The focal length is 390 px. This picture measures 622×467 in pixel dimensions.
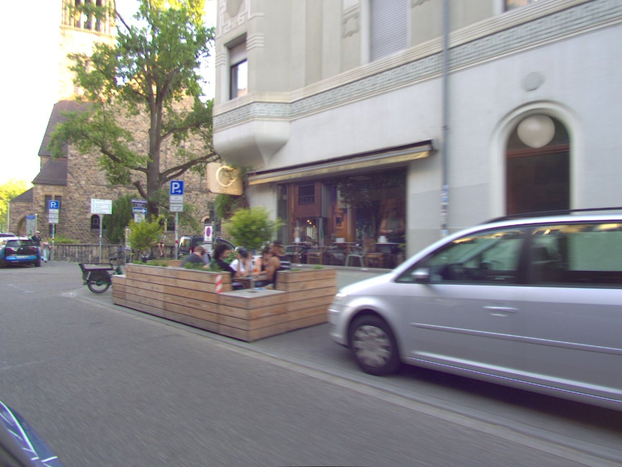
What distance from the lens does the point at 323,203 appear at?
1624 centimetres

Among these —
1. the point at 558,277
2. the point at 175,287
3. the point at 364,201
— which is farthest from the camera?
the point at 364,201

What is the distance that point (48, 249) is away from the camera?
2477 centimetres

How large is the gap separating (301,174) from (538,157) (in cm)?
541

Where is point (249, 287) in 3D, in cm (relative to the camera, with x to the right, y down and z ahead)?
(-108, 93, 693)

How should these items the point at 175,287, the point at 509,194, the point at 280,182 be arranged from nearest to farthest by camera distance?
the point at 175,287, the point at 509,194, the point at 280,182

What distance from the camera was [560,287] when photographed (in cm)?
285

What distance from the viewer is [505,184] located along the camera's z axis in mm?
7111

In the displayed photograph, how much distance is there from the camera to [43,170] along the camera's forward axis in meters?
44.7

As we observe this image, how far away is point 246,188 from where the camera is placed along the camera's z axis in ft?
39.8

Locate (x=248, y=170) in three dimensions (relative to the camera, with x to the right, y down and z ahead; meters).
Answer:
(-1.92, -1.91, 12.12)

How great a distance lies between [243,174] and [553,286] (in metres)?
10.00

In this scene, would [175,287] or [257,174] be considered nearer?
[175,287]

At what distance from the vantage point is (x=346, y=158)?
9414 millimetres

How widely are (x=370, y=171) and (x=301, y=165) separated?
206 centimetres

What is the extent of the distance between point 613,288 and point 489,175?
481 centimetres

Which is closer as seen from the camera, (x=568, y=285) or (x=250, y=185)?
(x=568, y=285)

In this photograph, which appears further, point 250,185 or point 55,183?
point 55,183

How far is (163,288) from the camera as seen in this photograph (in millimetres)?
7014

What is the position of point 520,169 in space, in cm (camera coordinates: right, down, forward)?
(389, -115, 705)

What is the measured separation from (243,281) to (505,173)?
5179 mm

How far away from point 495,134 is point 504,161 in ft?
1.70

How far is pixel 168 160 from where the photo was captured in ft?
135
